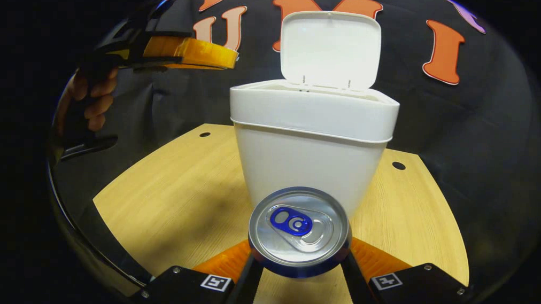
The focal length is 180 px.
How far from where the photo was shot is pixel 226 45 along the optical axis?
564 mm

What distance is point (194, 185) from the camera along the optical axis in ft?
1.515

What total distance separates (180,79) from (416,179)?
1.160m

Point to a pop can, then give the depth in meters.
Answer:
[299,231], 0.091 meters

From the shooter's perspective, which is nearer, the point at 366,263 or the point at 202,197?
the point at 366,263

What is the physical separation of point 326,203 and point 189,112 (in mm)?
961

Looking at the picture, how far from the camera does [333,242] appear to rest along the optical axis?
8.3 centimetres

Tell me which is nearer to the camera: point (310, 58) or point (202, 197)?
point (310, 58)

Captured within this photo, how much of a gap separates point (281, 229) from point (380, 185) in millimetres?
421

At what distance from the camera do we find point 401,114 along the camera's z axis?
0.473 metres

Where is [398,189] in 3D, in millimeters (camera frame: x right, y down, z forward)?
(351, 114, 364)

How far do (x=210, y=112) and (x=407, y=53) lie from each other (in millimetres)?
931

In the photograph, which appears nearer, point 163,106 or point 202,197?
point 202,197

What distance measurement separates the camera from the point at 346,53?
0.263 m

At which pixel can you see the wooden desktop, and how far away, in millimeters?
(169,197), 414 millimeters

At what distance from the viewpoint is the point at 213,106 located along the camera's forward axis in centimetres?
83.8

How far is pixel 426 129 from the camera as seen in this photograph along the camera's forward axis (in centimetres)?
44.6

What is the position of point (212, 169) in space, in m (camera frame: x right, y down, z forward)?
(-0.191, 0.060, 0.534)

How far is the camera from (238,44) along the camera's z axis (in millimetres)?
546
